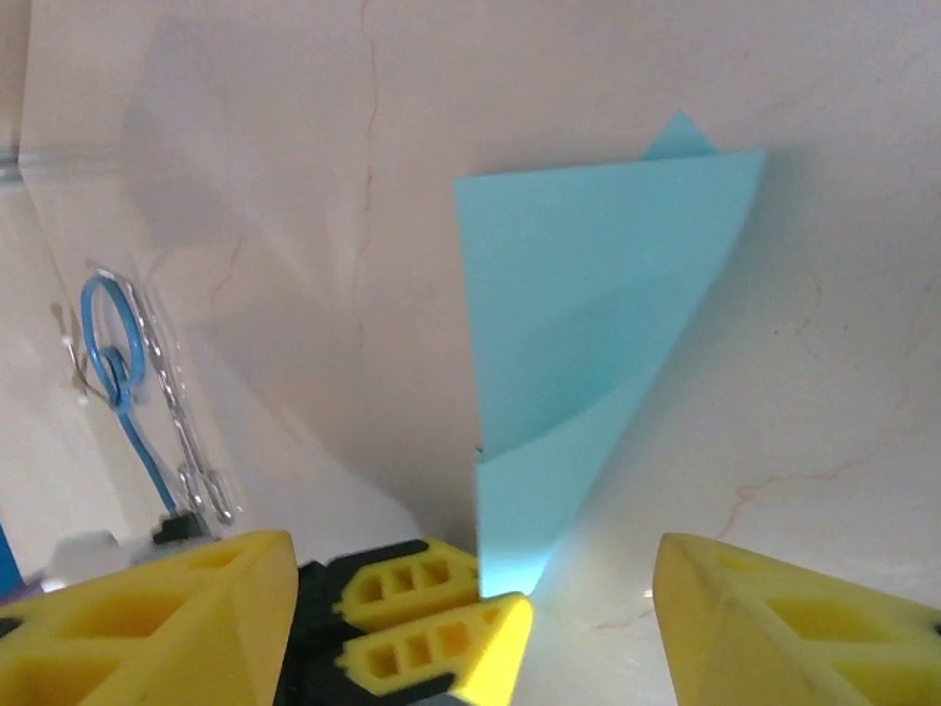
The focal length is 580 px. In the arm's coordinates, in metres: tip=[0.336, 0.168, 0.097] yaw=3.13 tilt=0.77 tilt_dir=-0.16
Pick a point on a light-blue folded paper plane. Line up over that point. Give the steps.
Light-blue folded paper plane: at (588, 293)
Spot straight below the gripper: (698, 400)
Gap right in the image: about -0.035 m
Gap up in the image: about 0.023 m
Image right, in the arm's axes = (cos(yaw), sin(yaw)) = (cos(3.13), sin(3.13)) = (-1.000, 0.012)
Image up, in the arm's axes = (-sin(yaw), cos(yaw)) = (-0.012, -1.000)
Move = gap right * image right + gap up * image up = -0.035 * (-1.000, 0.012) + 0.023 * (-0.012, -1.000) = (0.035, -0.023) m
Target = tip + move = (0.336, 0.168) + (0.035, -0.023) = (0.371, 0.145) m
Distance to move = sqrt(0.035^2 + (-0.023)^2) = 0.042 m
Lined up before moving (within 0.02 m)? 0.042 >= 0.02, so no
